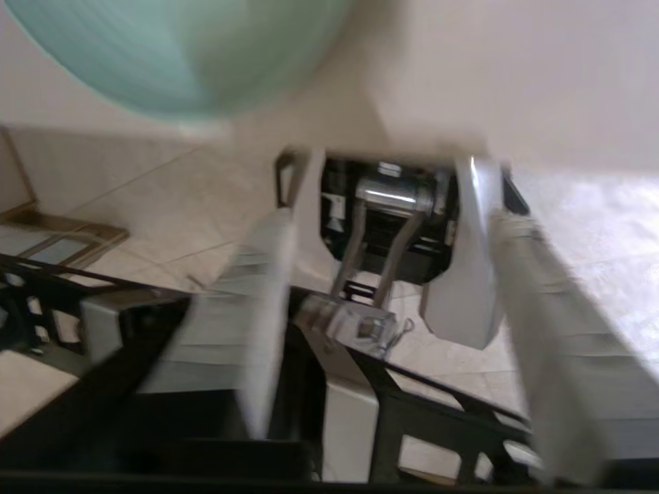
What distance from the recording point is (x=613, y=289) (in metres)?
1.089

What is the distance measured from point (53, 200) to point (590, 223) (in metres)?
1.985

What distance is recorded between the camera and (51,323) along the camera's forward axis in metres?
0.605

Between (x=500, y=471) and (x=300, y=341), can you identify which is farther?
(x=300, y=341)

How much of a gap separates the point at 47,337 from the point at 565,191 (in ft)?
3.463

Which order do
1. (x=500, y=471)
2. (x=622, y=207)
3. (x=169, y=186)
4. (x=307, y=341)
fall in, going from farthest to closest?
(x=169, y=186)
(x=622, y=207)
(x=307, y=341)
(x=500, y=471)

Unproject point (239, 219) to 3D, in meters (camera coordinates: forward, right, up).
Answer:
(1.529, -0.300, 0.092)

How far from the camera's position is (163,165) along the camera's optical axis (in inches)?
60.90

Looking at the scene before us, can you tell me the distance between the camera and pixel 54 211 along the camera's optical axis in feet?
6.392

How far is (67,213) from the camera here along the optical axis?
6.307 feet

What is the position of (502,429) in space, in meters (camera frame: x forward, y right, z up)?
(0.374, 0.150, -0.159)

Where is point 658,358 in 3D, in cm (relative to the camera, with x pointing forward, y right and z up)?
(112.6, 88.4, -30.0)

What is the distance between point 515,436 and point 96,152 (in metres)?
1.704

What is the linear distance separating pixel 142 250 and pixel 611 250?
64.93 inches

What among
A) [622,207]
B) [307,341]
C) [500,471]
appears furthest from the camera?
[622,207]

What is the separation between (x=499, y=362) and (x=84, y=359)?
1.153m

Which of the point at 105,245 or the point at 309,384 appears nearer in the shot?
the point at 309,384

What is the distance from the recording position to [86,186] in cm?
177.9

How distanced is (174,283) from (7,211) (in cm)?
72.0

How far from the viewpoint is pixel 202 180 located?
1.511m

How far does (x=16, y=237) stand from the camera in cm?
176.1

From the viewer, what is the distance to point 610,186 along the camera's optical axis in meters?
0.961
